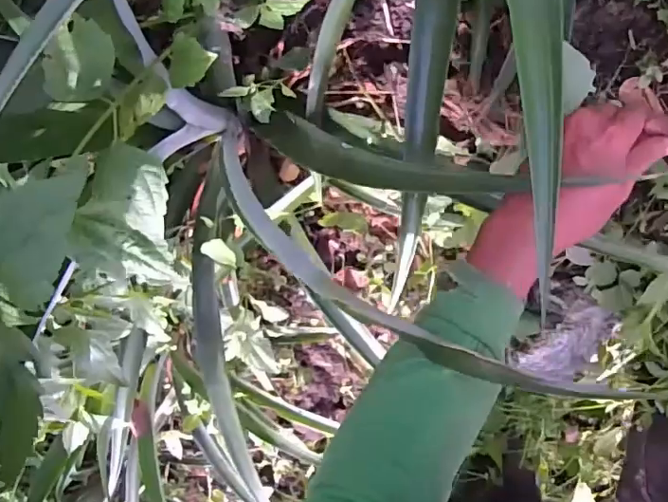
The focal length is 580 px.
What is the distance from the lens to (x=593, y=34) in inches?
24.70

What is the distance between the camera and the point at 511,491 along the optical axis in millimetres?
794

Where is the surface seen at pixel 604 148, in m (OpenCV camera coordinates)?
(0.178, -0.073, 0.358)

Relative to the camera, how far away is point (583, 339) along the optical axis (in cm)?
74.2

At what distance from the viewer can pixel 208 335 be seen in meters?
0.654

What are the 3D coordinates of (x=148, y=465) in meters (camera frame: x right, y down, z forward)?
(-0.314, 0.317, 0.848)

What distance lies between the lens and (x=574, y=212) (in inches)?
15.13

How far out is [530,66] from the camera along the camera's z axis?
30.0 centimetres

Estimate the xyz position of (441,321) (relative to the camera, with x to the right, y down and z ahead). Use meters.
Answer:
(0.070, 0.046, 0.371)

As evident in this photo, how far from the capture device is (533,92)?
29.6 cm

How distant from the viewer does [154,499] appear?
2.727 feet

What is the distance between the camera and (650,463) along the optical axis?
634 mm
